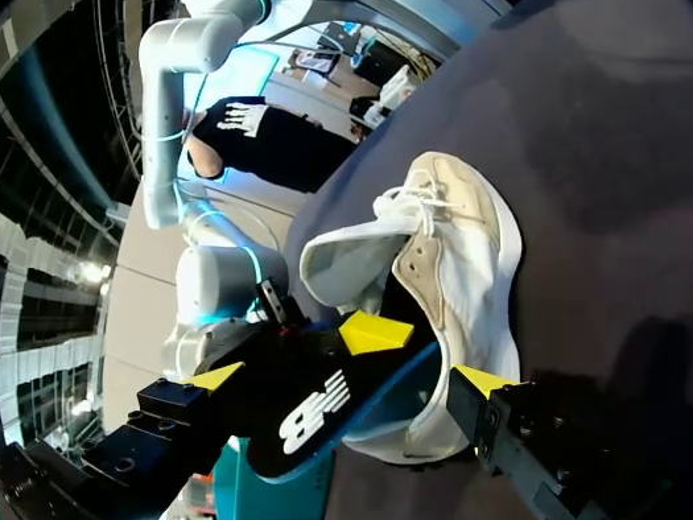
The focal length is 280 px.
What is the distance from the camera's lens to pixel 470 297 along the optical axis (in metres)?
0.151

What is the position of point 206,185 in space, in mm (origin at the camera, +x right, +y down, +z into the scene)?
(-1114, -597, 1973)

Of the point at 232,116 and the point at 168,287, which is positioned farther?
the point at 168,287

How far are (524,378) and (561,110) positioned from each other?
0.789 feet

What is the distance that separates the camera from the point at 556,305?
158 mm

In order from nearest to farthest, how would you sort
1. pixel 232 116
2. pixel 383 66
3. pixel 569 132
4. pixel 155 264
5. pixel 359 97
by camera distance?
pixel 569 132 < pixel 232 116 < pixel 155 264 < pixel 383 66 < pixel 359 97

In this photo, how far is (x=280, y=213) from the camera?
2262 mm

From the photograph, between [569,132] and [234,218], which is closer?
[569,132]

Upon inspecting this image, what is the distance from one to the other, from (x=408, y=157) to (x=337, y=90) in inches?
112.79

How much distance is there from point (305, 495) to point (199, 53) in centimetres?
73.4

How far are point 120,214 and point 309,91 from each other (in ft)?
18.947

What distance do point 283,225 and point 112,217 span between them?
6032 millimetres

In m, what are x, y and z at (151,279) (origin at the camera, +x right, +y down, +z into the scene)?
(-1.536, 0.145, 1.805)

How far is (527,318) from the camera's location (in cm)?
17.8

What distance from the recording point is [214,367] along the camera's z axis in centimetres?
17.5

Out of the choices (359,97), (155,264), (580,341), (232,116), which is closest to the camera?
(580,341)

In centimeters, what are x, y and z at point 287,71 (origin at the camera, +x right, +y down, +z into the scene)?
(-68.2, -215.5, 262.1)

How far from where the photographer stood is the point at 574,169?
162 millimetres

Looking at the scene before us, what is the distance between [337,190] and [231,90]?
1.570 metres

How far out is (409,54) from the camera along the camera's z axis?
2047 mm

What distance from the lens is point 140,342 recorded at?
68.69 inches

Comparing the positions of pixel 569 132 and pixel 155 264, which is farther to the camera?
pixel 155 264

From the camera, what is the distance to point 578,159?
158mm
